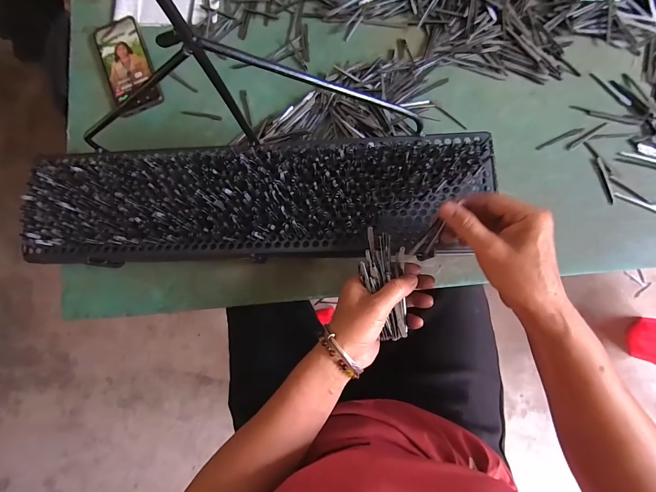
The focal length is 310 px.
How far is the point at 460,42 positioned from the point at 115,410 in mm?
1446

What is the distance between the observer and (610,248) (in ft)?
1.339

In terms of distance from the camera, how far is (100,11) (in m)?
0.522

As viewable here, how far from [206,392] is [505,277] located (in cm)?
106.8

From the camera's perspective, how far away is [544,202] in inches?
16.53

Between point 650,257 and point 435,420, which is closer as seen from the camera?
point 435,420

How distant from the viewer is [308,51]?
0.485m

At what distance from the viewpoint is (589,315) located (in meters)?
0.984

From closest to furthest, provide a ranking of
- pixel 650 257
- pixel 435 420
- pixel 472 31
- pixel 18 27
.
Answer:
1. pixel 435 420
2. pixel 650 257
3. pixel 472 31
4. pixel 18 27

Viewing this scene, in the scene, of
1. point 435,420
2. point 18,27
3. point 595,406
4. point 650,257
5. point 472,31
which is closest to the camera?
point 595,406

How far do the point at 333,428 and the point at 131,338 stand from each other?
3.523 feet

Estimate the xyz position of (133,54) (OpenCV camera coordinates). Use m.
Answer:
(-0.314, -0.309, 0.491)

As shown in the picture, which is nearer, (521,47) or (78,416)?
(521,47)

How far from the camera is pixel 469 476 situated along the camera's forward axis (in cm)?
23.6

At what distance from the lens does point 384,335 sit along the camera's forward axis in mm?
312

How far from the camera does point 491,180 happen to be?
0.363 m

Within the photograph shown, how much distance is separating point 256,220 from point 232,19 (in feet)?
1.252

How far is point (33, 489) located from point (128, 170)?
138.1cm

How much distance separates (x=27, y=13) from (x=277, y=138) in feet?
3.501

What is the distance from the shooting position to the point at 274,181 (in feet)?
1.202

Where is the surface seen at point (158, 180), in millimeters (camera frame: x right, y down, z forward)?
(-210, -81, 378)

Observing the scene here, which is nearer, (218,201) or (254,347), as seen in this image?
(218,201)

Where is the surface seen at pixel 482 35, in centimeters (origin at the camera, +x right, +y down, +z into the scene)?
(23.1, -31.4, 45.6)
